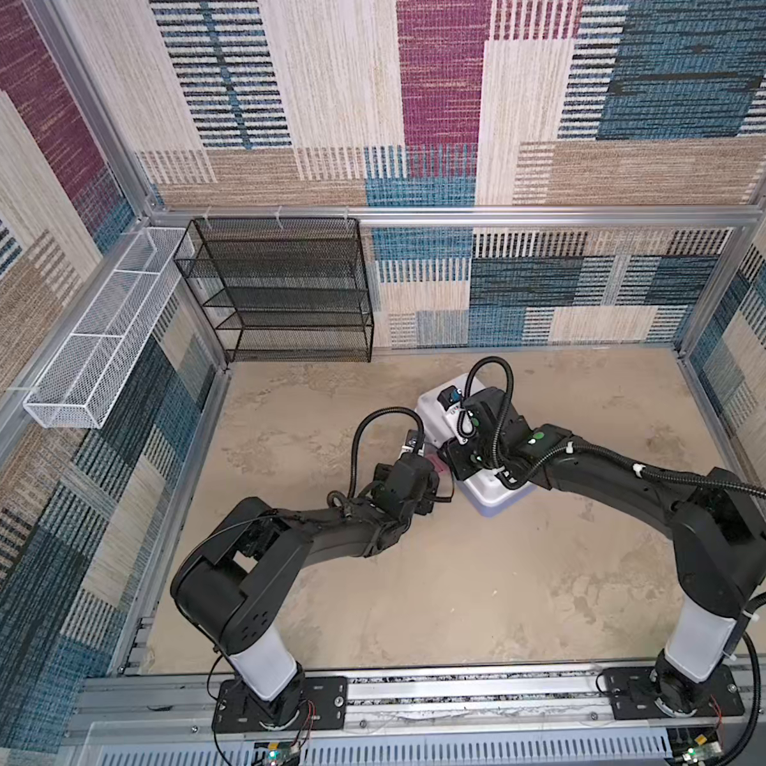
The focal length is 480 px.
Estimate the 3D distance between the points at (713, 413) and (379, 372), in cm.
81.2
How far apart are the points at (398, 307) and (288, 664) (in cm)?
79.1
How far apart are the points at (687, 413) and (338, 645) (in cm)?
88.5
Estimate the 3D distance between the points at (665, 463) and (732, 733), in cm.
47.2
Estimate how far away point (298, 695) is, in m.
0.68
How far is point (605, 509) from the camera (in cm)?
96.2
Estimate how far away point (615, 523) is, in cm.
94.0
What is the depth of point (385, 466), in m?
0.88
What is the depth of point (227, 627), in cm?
45.0
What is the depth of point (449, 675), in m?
0.78
